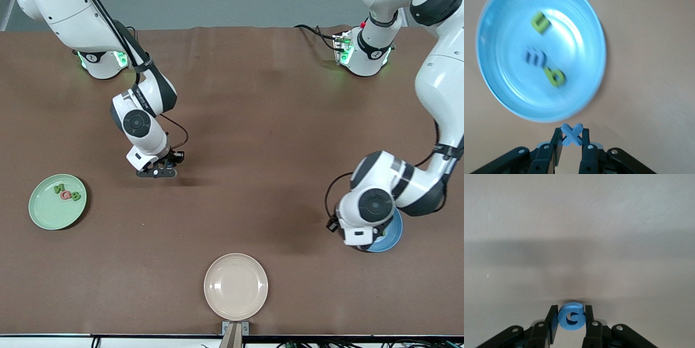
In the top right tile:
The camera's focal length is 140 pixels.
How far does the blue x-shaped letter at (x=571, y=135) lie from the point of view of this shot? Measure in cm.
Close to 14.1 cm.
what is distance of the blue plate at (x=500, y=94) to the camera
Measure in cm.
About 22.7 cm from the camera.
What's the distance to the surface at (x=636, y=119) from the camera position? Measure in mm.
About 212 mm.
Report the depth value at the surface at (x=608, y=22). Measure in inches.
It's about 7.6 in away.
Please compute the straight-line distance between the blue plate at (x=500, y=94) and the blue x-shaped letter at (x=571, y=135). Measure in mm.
Estimated: 153 mm.
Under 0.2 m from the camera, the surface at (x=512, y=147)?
no
